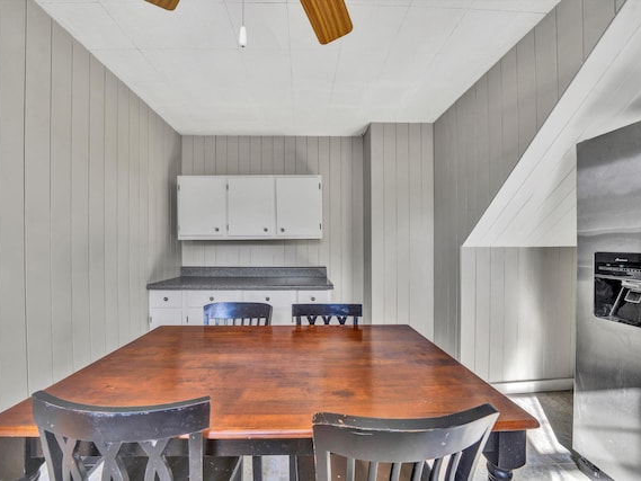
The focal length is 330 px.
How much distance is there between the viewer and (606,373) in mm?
1680

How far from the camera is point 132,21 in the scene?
1.75m

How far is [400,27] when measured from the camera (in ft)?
6.14

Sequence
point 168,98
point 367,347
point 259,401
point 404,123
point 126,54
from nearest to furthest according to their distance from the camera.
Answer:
point 259,401, point 367,347, point 126,54, point 168,98, point 404,123

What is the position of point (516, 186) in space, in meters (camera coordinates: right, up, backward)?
(1.33, 0.37, -2.29)

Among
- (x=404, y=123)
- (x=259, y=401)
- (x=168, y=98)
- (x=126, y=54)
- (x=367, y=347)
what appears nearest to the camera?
(x=259, y=401)

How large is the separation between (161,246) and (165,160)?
874 mm

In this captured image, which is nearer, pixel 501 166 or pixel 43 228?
pixel 43 228

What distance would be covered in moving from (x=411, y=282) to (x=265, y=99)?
7.29 ft

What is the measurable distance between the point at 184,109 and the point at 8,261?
1.96m

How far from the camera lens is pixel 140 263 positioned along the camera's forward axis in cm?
279

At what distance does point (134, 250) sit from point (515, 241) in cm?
316

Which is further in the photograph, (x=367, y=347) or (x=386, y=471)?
(x=367, y=347)

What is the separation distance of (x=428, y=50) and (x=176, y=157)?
106 inches

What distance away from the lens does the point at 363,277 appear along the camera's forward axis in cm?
371

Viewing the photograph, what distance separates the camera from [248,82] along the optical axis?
2.44 m

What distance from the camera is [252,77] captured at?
236 centimetres

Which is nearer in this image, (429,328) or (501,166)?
(501,166)

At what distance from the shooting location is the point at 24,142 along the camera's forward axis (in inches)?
62.3

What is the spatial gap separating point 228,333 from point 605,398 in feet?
6.33

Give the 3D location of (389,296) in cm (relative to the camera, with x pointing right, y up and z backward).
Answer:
(69, -57, -335)

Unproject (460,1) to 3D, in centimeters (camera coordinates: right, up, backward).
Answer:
(70, 121, -169)

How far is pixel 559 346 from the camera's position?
9.67 ft
